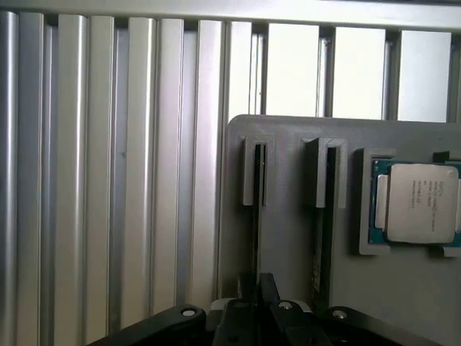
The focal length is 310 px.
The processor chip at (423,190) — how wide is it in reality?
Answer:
3.8 centimetres or so.
